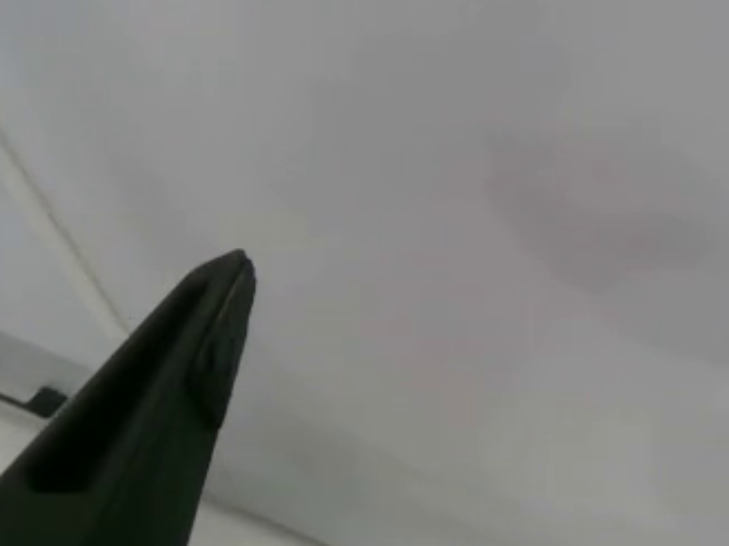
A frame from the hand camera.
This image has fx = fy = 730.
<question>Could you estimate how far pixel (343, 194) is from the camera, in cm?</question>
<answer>24.9</answer>
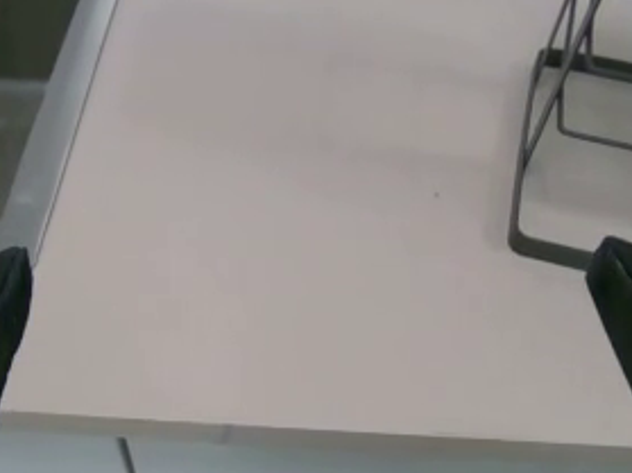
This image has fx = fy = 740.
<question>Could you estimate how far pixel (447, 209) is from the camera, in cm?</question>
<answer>34.4</answer>
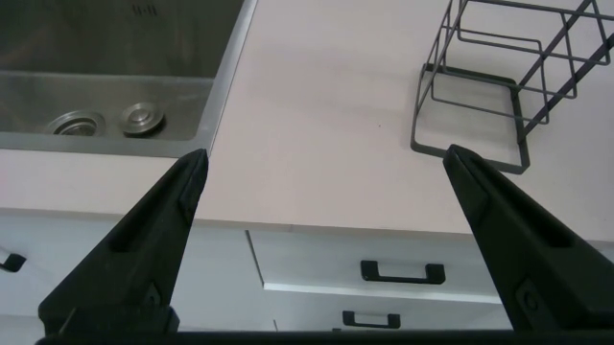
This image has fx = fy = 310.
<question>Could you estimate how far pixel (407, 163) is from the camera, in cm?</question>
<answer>30.9</answer>
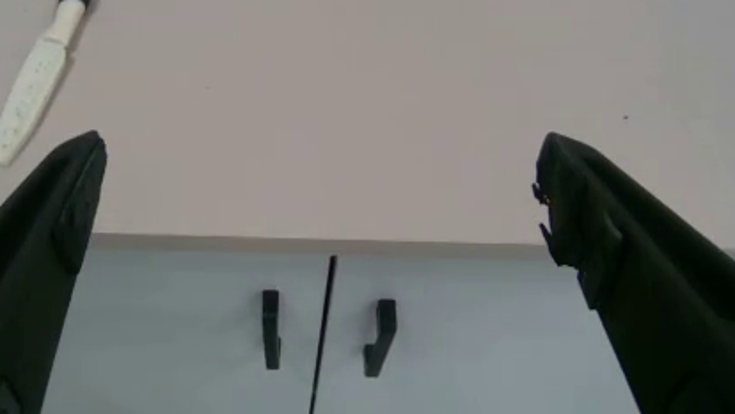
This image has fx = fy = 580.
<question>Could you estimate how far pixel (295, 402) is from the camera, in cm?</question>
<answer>59.5</answer>
